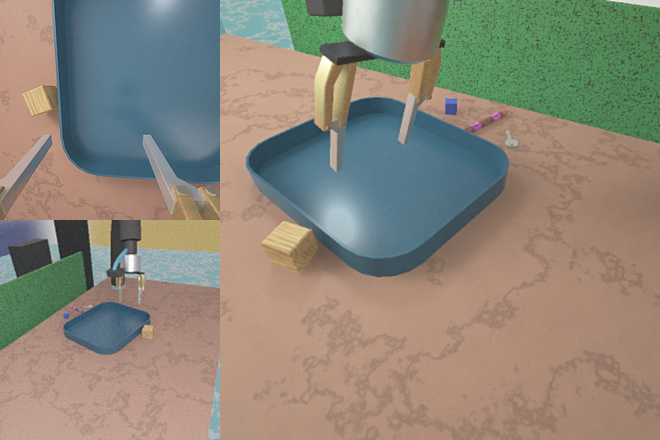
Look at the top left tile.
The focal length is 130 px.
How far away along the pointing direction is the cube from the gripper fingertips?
The cube: 8.2 centimetres.

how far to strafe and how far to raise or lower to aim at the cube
Approximately 8.8 centimetres to the left and 1.3 centimetres up.

